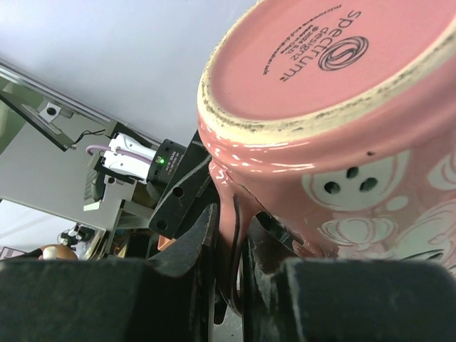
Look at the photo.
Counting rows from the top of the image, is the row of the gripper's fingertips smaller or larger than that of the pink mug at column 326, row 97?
larger
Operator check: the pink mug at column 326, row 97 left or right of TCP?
right
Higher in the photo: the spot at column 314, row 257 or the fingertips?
the fingertips
